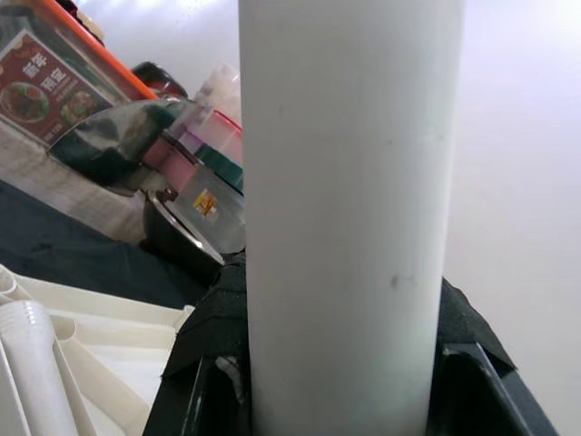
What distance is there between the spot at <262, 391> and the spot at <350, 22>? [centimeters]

5.6cm

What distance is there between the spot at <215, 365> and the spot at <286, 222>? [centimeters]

2.7cm

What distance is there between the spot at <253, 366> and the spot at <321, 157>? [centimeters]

3.5cm

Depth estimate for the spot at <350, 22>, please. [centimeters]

4.8cm

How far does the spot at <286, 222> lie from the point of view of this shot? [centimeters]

5.4cm

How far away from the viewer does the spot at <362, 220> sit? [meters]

0.052m

